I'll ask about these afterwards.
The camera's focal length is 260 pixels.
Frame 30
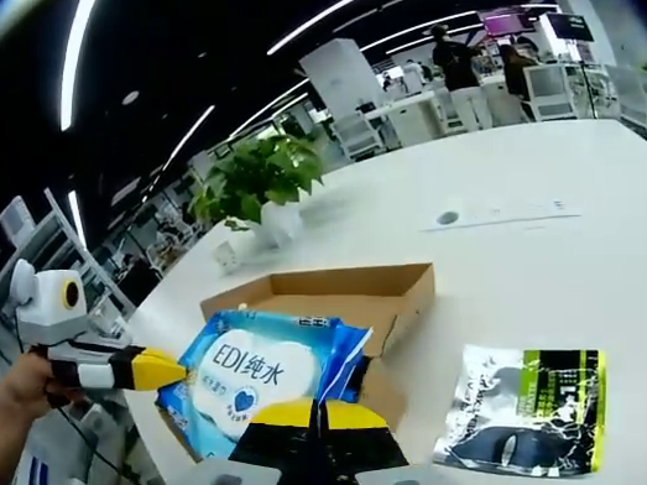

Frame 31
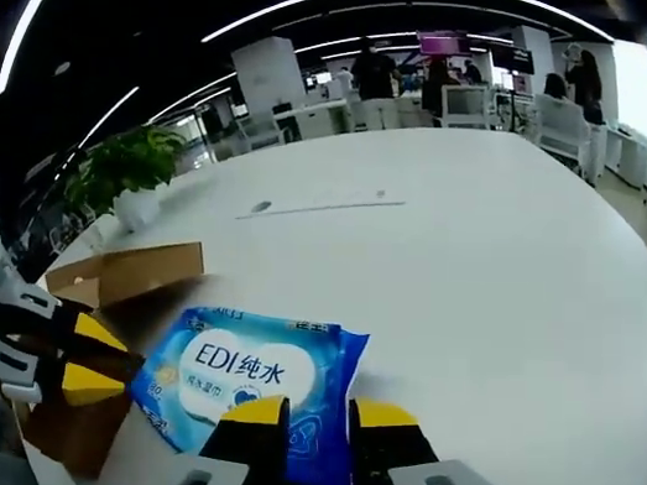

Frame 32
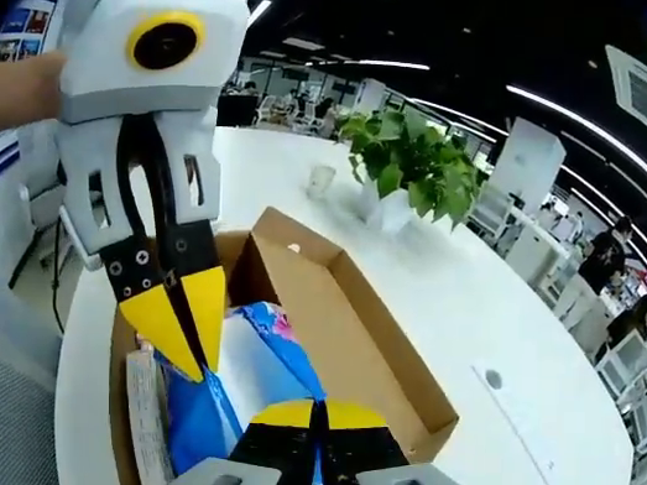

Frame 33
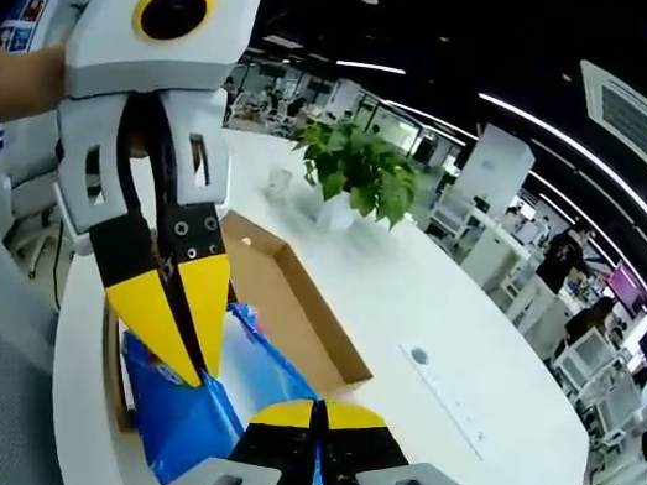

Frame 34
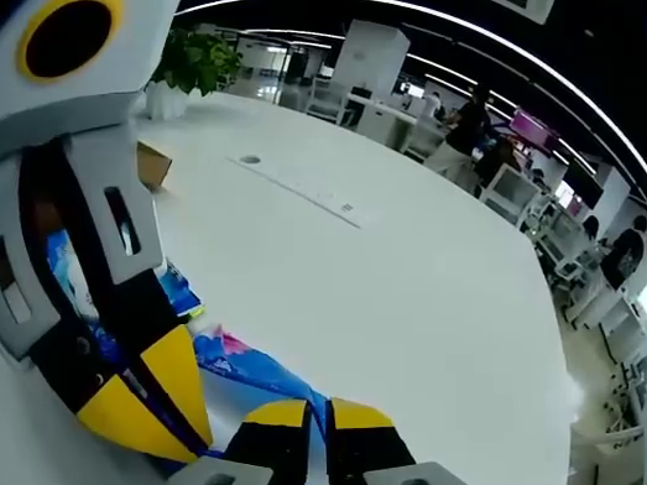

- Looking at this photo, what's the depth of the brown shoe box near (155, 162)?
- 28.2 cm.
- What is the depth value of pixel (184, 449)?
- 6.2 cm.
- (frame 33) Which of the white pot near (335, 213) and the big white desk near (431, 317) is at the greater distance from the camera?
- The white pot.
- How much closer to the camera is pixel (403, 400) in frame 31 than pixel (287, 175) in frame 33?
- 64.7 cm.
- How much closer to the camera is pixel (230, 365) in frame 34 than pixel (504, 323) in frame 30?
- 9.6 cm.
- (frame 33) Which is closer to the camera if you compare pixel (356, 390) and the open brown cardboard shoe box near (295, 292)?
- Pixel (356, 390).
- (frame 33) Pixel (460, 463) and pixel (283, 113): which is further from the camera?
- Pixel (283, 113).
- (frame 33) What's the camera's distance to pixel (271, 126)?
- 475.8 cm.
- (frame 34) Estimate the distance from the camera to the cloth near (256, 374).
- 12.2 cm.
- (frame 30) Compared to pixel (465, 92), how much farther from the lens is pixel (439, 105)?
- 50.7 cm.
